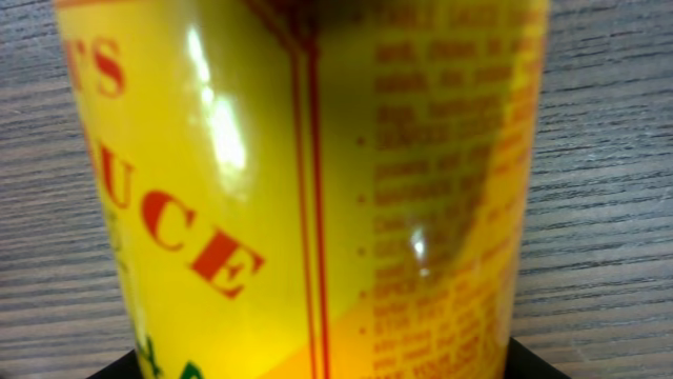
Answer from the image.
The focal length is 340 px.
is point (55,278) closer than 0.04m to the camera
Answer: No
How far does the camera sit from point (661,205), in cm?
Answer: 8.0cm
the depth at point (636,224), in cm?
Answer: 8.3cm
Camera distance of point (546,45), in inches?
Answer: 2.5in
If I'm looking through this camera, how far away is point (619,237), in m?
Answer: 0.085m
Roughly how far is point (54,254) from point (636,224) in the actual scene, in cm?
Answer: 15.2cm
